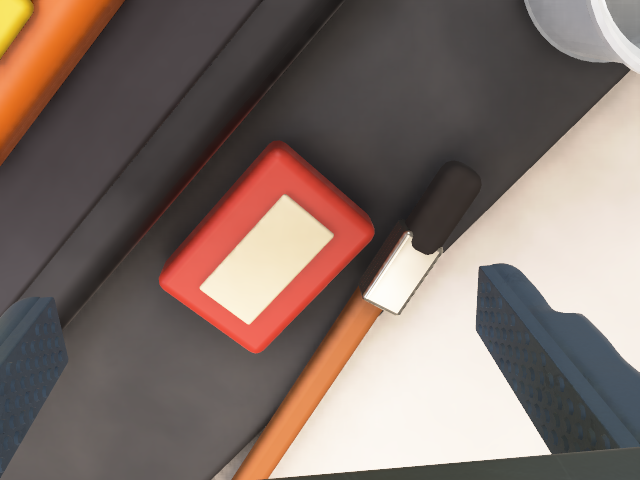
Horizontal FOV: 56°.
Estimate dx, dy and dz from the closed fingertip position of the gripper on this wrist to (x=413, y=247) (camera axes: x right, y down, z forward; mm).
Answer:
(44, -17, 40)

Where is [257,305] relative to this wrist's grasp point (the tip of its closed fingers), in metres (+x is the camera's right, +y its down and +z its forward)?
(-0.008, 0.003, 0.043)

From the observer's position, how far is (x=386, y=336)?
245mm

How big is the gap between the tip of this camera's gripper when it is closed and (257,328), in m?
0.050

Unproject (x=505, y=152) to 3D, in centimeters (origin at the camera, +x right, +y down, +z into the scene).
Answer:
(6.5, -3.1, 21.2)

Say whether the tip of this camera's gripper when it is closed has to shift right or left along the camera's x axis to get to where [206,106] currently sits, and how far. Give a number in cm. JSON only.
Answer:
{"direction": "left", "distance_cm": 2.1}

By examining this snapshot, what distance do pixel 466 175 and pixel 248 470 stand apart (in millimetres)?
146

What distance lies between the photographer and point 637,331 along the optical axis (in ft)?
0.829

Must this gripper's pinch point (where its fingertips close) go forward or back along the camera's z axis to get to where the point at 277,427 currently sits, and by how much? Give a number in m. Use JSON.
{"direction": "forward", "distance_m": 0.074}

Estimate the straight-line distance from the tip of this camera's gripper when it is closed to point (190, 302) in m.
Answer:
0.053

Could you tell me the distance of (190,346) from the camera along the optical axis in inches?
9.12

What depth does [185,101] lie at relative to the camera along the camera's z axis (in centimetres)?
17.9

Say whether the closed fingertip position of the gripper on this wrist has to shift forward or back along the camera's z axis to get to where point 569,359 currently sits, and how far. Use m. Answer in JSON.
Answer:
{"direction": "back", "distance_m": 0.045}

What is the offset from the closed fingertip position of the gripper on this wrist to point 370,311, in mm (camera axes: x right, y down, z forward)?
(31, 6, 58)

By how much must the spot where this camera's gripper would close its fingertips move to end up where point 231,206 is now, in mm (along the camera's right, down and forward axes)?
(-16, -30, 32)

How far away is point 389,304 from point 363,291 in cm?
1.0

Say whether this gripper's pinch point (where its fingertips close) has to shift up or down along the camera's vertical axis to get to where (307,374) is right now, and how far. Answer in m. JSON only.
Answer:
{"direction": "down", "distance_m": 0.032}

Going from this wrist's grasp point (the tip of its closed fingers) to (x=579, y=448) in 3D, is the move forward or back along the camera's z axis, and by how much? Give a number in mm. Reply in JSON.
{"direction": "back", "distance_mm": 54}

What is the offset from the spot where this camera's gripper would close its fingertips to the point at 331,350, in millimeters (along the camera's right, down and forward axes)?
(17, 22, 63)
